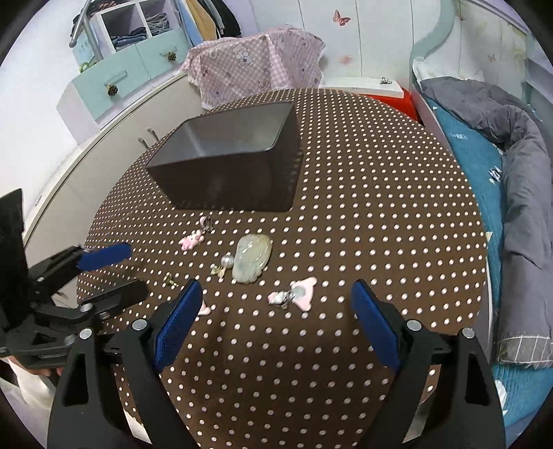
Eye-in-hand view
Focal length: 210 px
> the pale green stone located at (251,258), width
I need it in inches.
Looks like 1.1 in.
> depth of the worktop located at (380,214)
I need it in inches.
Looks like 6.8 in.
> please estimate depth for the dark metal box located at (228,166)
I need it in inches.
The depth is 6.4 in.
> What is the distance between the worktop located at (380,214) and the dark metal box located at (228,166), measured point to point in inches?
Estimated: 5.3 in.
> Tell me the distance from the viewpoint to the pale green stone located at (251,258). I need it in inches.
That's 6.5 in.
